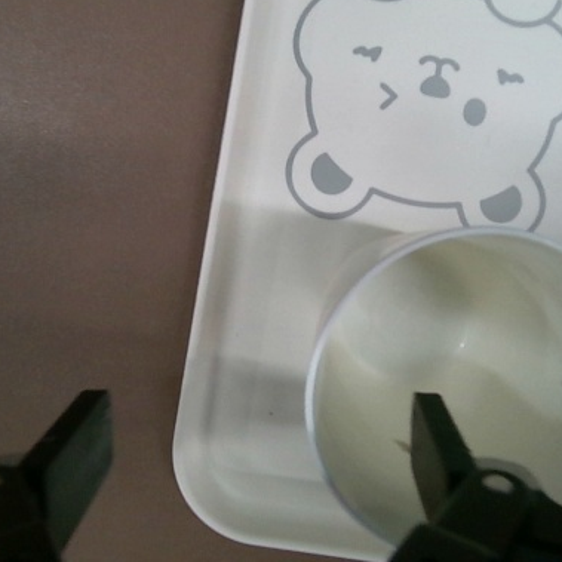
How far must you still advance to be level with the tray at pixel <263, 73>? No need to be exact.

0.05 metres.

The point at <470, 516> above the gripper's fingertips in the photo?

No.

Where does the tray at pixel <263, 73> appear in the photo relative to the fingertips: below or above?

Above.

